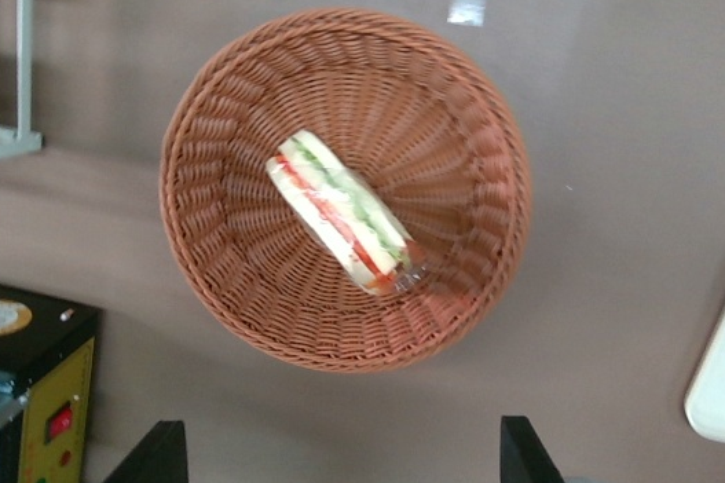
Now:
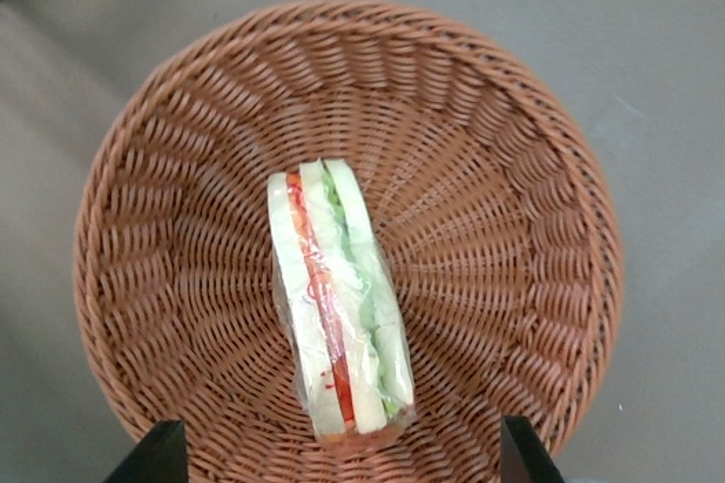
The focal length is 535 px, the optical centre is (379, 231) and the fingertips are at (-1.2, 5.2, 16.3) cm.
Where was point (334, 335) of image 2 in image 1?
[346, 232]
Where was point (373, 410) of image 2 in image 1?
[386, 260]
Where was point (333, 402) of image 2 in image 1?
[363, 267]
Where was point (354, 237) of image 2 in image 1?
[332, 173]
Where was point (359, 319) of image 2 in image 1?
[355, 216]
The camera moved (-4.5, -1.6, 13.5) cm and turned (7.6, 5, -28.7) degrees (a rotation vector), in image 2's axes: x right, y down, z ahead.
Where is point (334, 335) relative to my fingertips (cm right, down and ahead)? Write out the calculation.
Same point in image 1: (346, 232)
Lens distortion: small
Without the rotation = (346, 232) rotated by (-7.6, -5, 28.7) degrees = (286, 273)
Disparity in y = 273 - 335 = -62 px
Pixels from centre = 273 - 231 = 42 px
Depth = (focal length × move down - pixels from centre × move ahead) / disparity = (535 × (-1.6) - 42 × 13.5) / (-62) = (-856 - 567) / (-62) = -1423 / (-62) = 23.0 cm
Right of the camera = (x - centre x) × depth / focal length = (334 - 379) × 23.0 / 535 = -1.9 cm
Down from the camera = (y - centre y) × depth / focal length = (335 - 231) × 23.0 / 535 = 4.5 cm
From the fingertips = (right, down, depth) - fingertips = (-1.9, 4.5, 23.0) - (-1.2, 5.2, 16.3) = (-0.7, -0.7, 6.7) cm
Between the fingers? no
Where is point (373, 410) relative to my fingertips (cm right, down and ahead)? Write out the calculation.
Same point in image 1: (386, 260)
Lens distortion: small
Without the rotation = (386, 260) rotated by (-7.6, -5, 28.7) degrees = (308, 318)
Disparity in y = 318 - 410 = -92 px
Pixels from centre = 318 - 231 = 87 px
Depth = (focal length × move down - pixels from centre × move ahead) / disparity = (535 × (-1.6) - 87 × 13.5) / (-92) = (-856 - 1174.5) / (-92) = -2030.5 / (-92) = 22.1 cm
Right of the camera = (x - centre x) × depth / focal length = (373 - 379) × 22.1 / 535 = -0.2 cm
Down from the camera = (y - centre y) × depth / focal length = (410 - 231) × 22.1 / 535 = 7.4 cm
From the fingertips = (right, down, depth) - fingertips = (-0.2, 7.4, 22.1) - (-1.2, 5.2, 16.3) = (1.0, 2.2, 5.8) cm
Between the fingers? no
